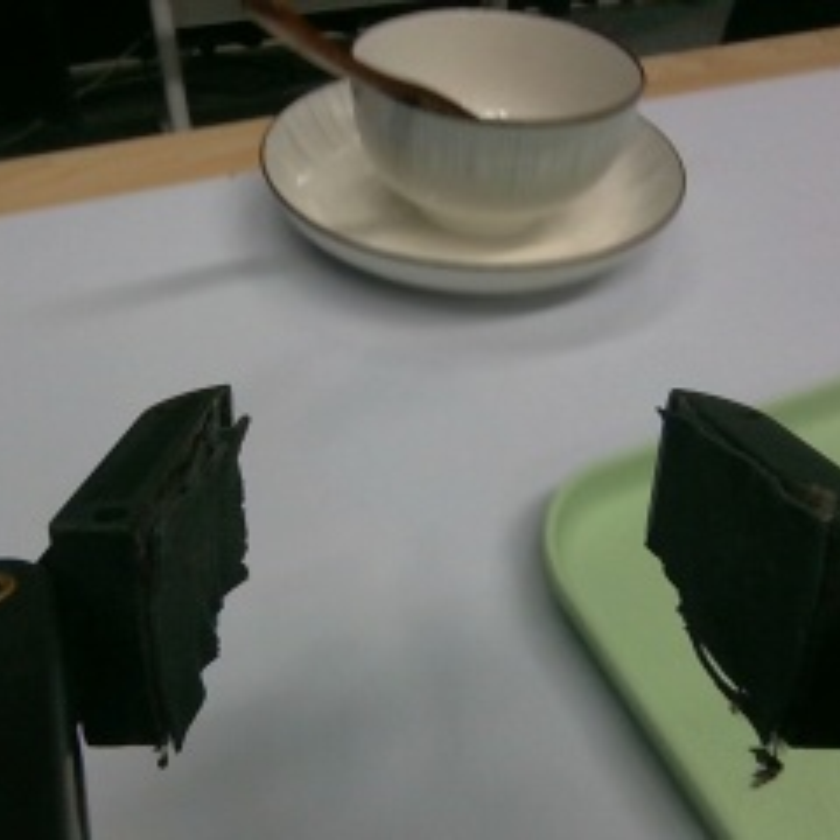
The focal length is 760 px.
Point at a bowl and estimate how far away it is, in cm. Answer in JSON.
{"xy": [551, 82], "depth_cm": 32.8}
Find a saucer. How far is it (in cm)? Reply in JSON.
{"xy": [596, 229], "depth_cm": 32.2}
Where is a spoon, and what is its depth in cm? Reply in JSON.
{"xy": [421, 96], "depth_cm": 26.7}
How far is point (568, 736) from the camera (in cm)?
18.5
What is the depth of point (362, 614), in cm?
20.7
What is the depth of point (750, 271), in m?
0.33
